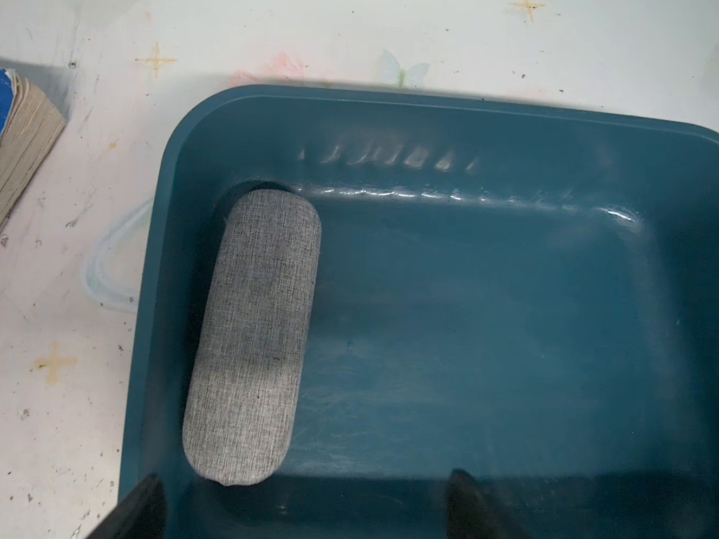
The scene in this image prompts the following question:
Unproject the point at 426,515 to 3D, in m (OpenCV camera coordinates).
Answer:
(0.038, 0.135, 0.222)

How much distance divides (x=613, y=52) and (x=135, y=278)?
17.03 inches

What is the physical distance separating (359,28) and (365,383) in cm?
26.6

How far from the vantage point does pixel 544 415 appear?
0.835 feet

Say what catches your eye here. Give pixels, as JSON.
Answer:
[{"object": "tub", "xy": [529, 114]}]

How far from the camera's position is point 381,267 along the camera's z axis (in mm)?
255

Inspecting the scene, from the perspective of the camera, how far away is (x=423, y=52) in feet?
1.030

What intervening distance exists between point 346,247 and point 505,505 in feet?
0.580

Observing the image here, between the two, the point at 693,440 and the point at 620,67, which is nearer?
the point at 693,440

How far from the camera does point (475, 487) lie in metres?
0.090

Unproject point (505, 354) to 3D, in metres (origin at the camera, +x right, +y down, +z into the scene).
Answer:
(0.094, 0.053, 0.258)

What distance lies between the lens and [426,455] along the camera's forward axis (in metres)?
0.229

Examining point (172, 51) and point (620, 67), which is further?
point (620, 67)

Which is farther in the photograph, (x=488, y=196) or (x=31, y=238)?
(x=488, y=196)

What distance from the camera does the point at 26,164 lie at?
205 mm

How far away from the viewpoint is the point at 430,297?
257 mm

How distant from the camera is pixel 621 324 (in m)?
0.283

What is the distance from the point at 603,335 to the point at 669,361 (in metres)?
0.044
